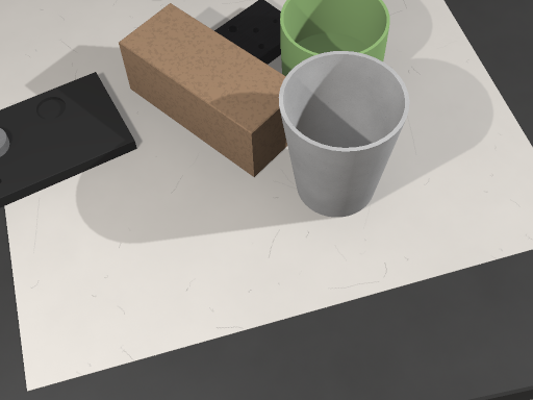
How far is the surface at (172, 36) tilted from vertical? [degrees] around 90°
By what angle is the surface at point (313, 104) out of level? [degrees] around 82°
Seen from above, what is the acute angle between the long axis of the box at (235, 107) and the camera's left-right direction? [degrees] around 41°
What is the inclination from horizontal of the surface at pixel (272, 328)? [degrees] around 1°
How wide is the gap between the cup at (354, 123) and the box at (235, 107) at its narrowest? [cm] around 1.5 centimetres
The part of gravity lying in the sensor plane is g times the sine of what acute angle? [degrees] around 33°
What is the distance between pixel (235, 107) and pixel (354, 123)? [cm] around 9.3 centimetres
